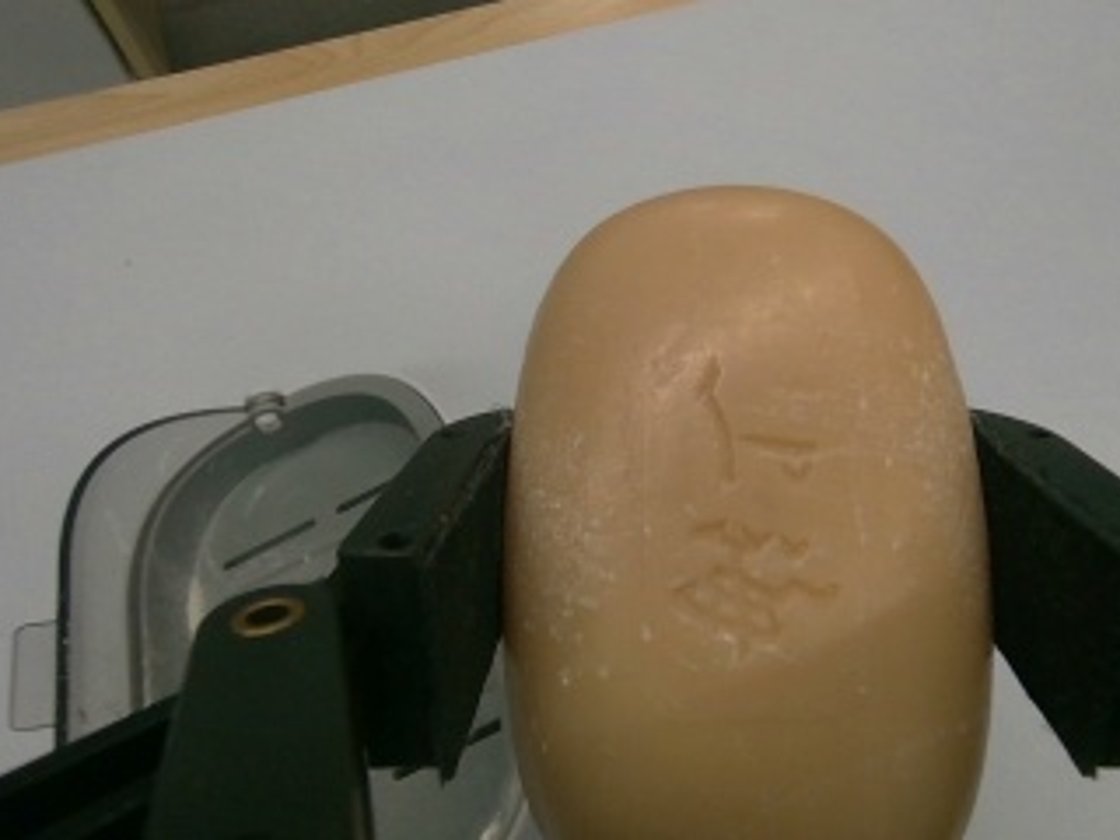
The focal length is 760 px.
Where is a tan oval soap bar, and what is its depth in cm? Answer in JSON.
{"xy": [750, 565], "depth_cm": 7.2}
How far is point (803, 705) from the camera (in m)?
0.069
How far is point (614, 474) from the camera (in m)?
0.076
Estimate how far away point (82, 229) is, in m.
0.286
